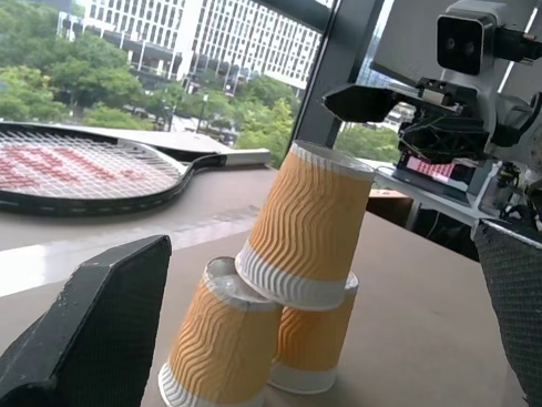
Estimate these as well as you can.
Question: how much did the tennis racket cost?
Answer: can't tell from the photo

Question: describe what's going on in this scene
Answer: three orange and white paper cups are stacked upside down on a table, with one resting on top of two others. a racket lies on the table near a big window looking out on trees and a large white building. there's also a robot arm at the upper right, and dark gripper fingers reach in from the sides.

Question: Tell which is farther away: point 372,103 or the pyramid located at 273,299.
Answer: point 372,103

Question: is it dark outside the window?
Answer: no, it's daylight out there.

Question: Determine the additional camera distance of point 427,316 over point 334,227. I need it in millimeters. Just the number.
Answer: 233

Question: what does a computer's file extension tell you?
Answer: it usually shows what type of file it is, which helps the computer pick a program to open it.

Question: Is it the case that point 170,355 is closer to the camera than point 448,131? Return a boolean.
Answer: true

